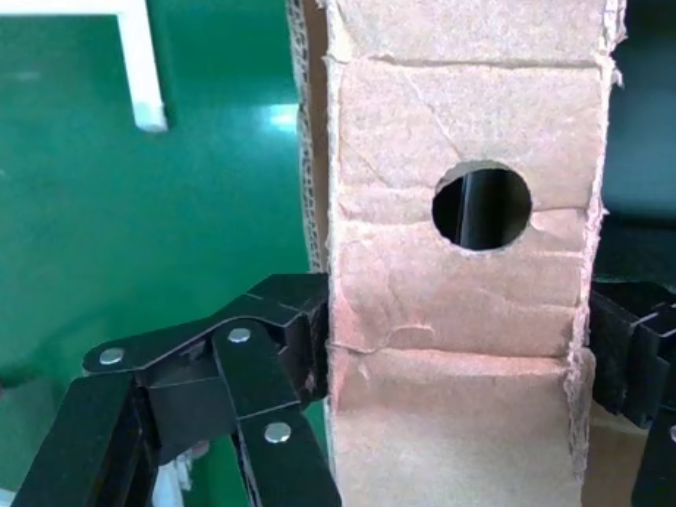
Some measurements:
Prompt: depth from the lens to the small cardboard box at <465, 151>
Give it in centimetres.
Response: ~11.8 cm

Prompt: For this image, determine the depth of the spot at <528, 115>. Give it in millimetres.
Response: ~114 mm

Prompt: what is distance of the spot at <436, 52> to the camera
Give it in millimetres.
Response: ~115 mm

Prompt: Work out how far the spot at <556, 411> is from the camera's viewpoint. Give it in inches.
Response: ~5.0 in

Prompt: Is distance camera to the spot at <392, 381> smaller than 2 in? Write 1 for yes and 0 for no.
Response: 0

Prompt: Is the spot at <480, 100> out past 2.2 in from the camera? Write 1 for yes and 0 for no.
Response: 1

